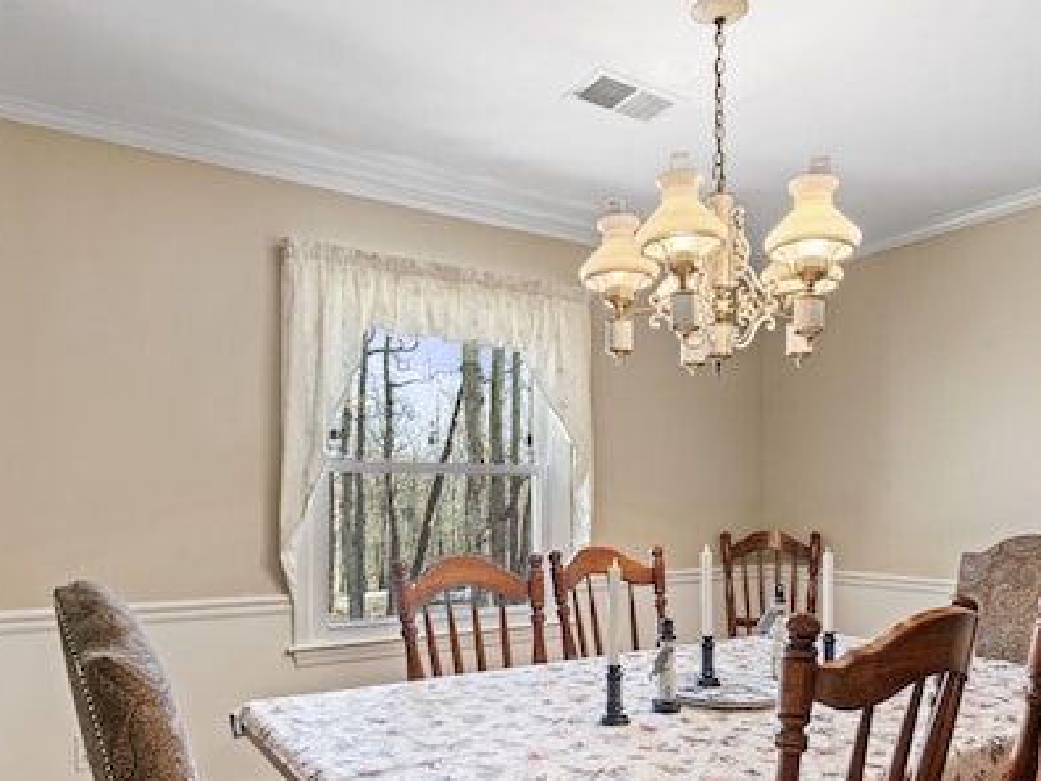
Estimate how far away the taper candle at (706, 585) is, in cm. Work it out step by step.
Edges: (706, 544), (707, 636)
Physical size ≈ 22.8 cm
Size in the image = √((707 − 706)² + (636 − 544)²) = 92 px
Focal length ≈ 820 px
Distance = focal length × physical size / size in the image = 820 × 22.8 / 92 = 203.2 cm
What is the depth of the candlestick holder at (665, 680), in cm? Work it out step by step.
Edges: (662, 639), (666, 713)
Physical size ≈ 16.5 cm
Size in the image = √((666 − 662)² + (713 − 639)²) = 74 px
Distance = focal length × physical size / size in the image = 820 × 16.5 / 74 = 182.8 cm
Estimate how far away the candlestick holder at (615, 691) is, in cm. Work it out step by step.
Edges: (611, 662), (614, 726)
Physical size ≈ 13.5 cm
Size in the image = √((614 − 611)² + (726 − 662)²) = 64 px
Distance = focal length × physical size / size in the image = 820 × 13.5 / 64 = 173.0 cm
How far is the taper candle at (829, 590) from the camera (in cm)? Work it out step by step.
Edges: (827, 547), (828, 632)
Physical size ≈ 20.4 cm
Size in the image = √((828 − 827)² + (632 − 547)²) = 85 px
Distance = focal length × physical size / size in the image = 820 × 20.4 / 85 = 196.8 cm
